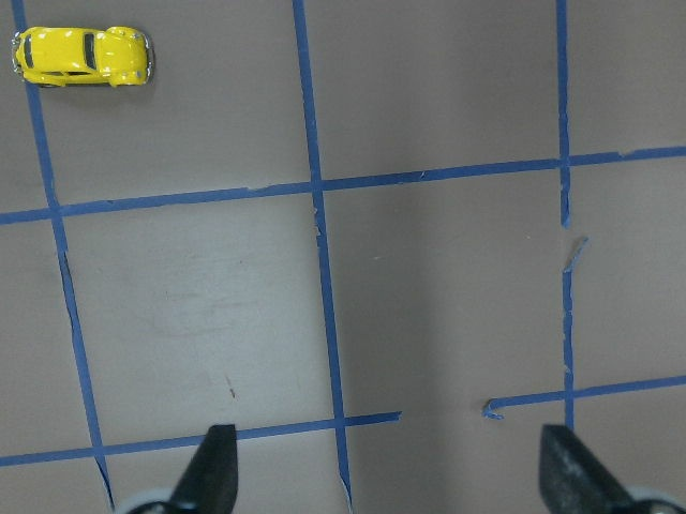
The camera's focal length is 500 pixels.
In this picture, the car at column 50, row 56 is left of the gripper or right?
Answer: left
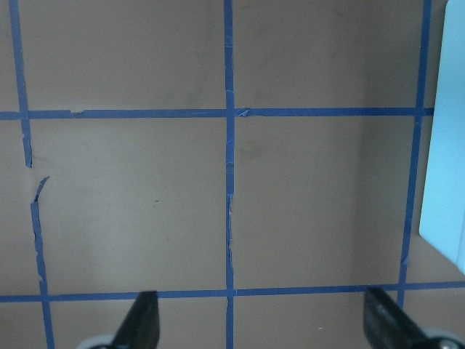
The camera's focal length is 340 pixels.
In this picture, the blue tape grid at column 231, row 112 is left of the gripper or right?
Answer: left
